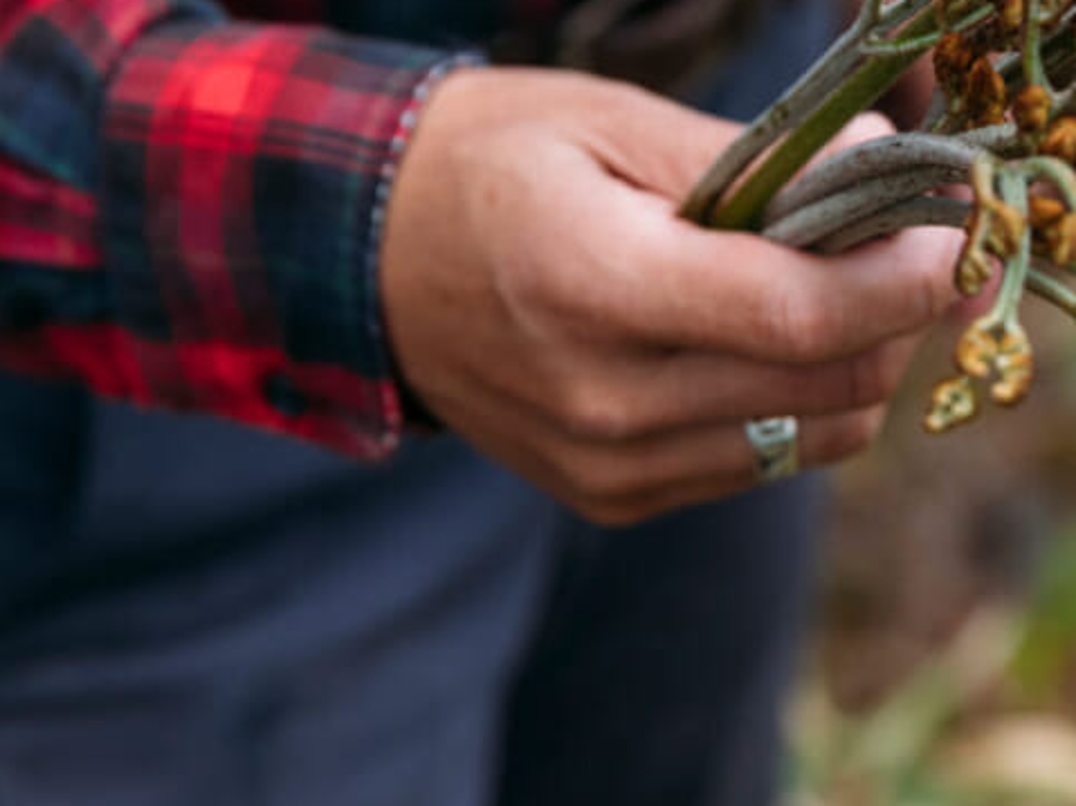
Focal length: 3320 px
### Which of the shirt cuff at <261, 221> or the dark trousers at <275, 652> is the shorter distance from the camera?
Looks like the shirt cuff.

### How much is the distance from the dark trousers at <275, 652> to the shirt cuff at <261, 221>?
Looks like 8.7 inches.

